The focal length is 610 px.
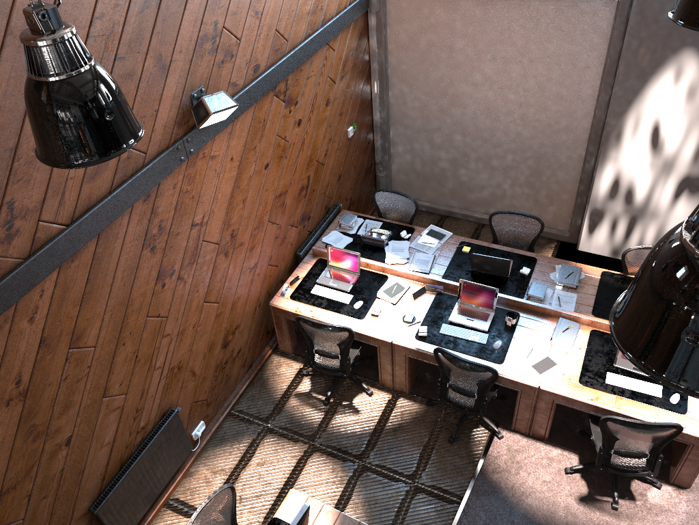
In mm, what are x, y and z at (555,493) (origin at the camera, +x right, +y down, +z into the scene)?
(1791, 1998, 5249)

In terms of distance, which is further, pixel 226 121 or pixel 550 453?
pixel 550 453

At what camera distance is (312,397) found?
6.21m

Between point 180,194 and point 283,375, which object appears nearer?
point 180,194

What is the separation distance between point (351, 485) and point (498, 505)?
1289 millimetres

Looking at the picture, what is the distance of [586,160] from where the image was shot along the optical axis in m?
6.94

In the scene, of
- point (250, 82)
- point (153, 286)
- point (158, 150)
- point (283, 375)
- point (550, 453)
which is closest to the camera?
point (158, 150)

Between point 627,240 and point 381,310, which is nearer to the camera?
point 381,310

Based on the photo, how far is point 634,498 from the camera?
517 cm

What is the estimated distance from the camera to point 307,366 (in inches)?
235

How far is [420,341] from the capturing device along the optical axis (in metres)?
5.69

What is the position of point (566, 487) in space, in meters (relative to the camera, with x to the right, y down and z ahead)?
(1.89, 1.96, 5.28)

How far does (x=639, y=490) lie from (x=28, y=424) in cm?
484

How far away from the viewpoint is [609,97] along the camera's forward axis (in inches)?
251

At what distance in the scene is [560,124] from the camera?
270 inches

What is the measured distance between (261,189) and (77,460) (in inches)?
110

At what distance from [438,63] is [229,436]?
15.5 ft

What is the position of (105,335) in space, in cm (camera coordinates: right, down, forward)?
(-175, 53, 434)

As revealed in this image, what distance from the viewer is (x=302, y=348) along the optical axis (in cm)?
670

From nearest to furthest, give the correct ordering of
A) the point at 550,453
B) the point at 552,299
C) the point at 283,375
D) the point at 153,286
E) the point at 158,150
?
the point at 158,150 → the point at 153,286 → the point at 550,453 → the point at 552,299 → the point at 283,375

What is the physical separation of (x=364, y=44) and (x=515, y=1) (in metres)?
1.75

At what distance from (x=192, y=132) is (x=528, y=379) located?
3474mm

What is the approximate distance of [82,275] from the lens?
13.1 ft
